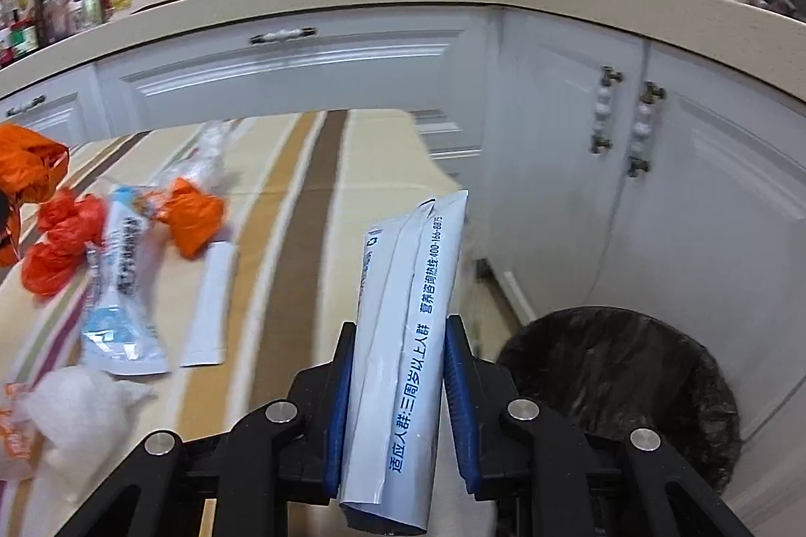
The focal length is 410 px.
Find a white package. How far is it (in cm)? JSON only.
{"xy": [389, 447], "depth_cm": 8.5}
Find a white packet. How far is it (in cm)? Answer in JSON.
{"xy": [120, 343], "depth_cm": 15.3}
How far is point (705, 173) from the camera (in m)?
0.330
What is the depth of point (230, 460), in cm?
6.2
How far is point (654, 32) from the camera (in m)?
0.325
